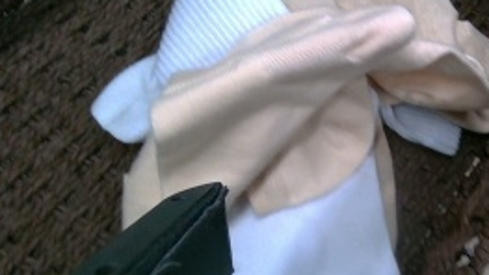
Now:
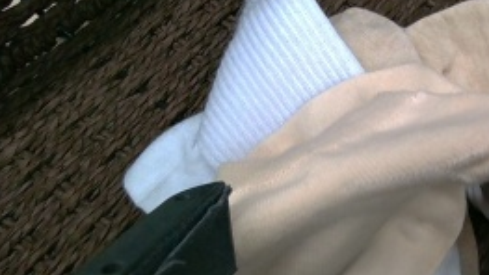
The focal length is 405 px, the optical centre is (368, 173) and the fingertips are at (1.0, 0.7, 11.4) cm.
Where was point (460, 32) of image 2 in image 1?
out of view
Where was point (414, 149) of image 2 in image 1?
[313, 40]
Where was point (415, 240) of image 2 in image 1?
[336, 146]
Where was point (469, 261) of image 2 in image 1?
[384, 165]
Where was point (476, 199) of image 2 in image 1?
[389, 119]
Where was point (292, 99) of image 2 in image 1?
[232, 34]
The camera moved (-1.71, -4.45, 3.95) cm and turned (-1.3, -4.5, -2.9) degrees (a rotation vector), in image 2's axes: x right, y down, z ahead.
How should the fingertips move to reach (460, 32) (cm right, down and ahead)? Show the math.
Same point in image 1: out of view, so can't triangulate
Estimated depth ≈ 17.9 cm
Right of the camera = (x - centre x) × depth / focal length = (460 - 368) × 17.9 / 405 = 4.1 cm
Down from the camera = (y - centre y) × depth / focal length = (32 - 173) × 17.9 / 405 = -6.2 cm
Offset = (right, down, depth) - fingertips = (4.1, -6.2, 17.9) - (1.0, 0.7, 11.4) = (3.1, -6.9, 6.5) cm
Is that point where the fingertips would close? no
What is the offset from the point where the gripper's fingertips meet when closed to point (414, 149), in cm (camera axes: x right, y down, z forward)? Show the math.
Same point in image 1: (313, 40)
Lens distortion: small
Corrected for the turn = (313, 40) rotated by (1.3, 4.5, 2.9) degrees = (352, 29)
Disparity in y = 29 - 149 = -120 px
Pixels from centre = 29 - 173 = -144 px
Depth = (focal length × move down - pixels from centre × move ahead) / disparity = (405 × (-4.45) - (-144) × 3.95) / (-120) = (-1802.25 - (-568.8)) / (-120) = -1233.45 / (-120) = 10.3 cm
Right of the camera = (x - centre x) × depth / focal length = (414 - 368) × 10.3 / 405 = 1.2 cm
Down from the camera = (y - centre y) × depth / focal length = (149 - 173) × 10.3 / 405 = -0.6 cm
Offset = (right, down, depth) - fingertips = (1.2, -0.6, 10.3) - (1.0, 0.7, 11.4) = (0.2, -1.3, -1.1) cm
Is that point where the fingertips would close? maybe
